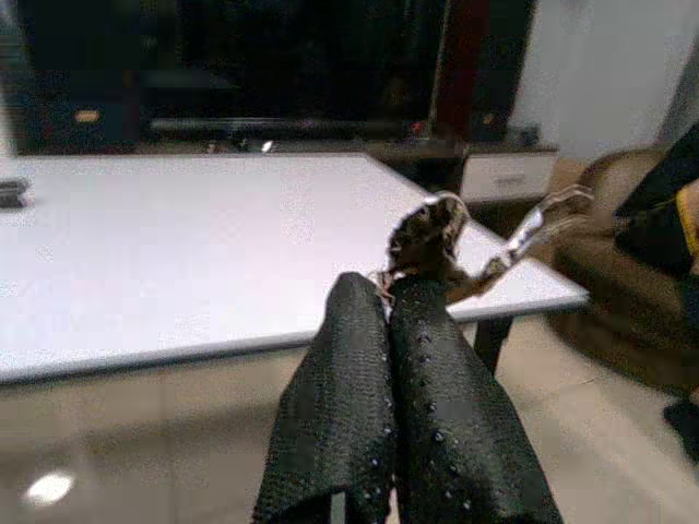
Is the spot at pixel x=359, y=384 at less than 100 millimeters from the camera? (yes/no) Answer: Yes.
Looking at this photo, what's the depth of the spot at pixel x=445, y=200? Answer in a sentence. Answer: Measured from the camera, the spot at pixel x=445, y=200 is 92 millimeters away.
The spot at pixel x=418, y=297 is less than 100 millimeters from camera, true? (yes/no) Answer: Yes.
Is the spot at pixel x=59, y=321 further away from the camera than the spot at pixel x=311, y=370? (yes/no) Answer: Yes.
Distance from camera to the spot at pixel x=23, y=380 minus distance to the spot at pixel x=353, y=337: what is it? Answer in a sentence. Answer: The front-to-back separation from the spot at pixel x=353, y=337 back to the spot at pixel x=23, y=380 is 214 millimeters.
